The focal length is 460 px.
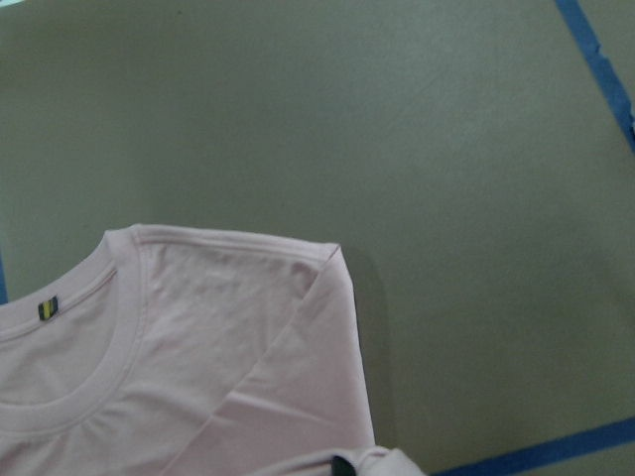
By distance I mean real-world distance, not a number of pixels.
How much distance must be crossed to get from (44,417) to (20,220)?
13.7 centimetres

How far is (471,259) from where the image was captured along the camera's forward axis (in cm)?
24.2

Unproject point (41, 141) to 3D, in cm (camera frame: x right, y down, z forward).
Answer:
(-20.1, -6.9, 33.2)

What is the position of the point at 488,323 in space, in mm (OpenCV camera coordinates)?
(87, 45, 234)

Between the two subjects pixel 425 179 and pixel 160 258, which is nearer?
pixel 425 179

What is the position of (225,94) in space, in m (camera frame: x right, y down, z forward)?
(-0.060, -0.092, 0.297)

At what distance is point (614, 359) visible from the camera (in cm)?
21.7

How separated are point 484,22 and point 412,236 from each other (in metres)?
0.129

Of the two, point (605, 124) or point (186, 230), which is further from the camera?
point (186, 230)

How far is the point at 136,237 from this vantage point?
11.67 inches

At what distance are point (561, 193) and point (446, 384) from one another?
114 millimetres

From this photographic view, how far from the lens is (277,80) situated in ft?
0.947

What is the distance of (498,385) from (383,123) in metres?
0.154

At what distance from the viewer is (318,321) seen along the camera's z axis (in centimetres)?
25.0

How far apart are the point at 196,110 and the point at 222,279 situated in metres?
0.113

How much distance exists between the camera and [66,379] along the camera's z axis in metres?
0.295

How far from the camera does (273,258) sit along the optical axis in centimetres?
26.7

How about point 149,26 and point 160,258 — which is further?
point 149,26

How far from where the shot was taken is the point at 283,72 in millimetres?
289

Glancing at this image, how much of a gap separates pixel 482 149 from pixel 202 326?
189mm

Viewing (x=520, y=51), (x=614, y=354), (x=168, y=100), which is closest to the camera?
(x=614, y=354)

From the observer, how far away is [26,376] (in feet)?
0.996

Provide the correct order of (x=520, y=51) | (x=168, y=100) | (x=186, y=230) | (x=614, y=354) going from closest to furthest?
1. (x=614, y=354)
2. (x=520, y=51)
3. (x=186, y=230)
4. (x=168, y=100)
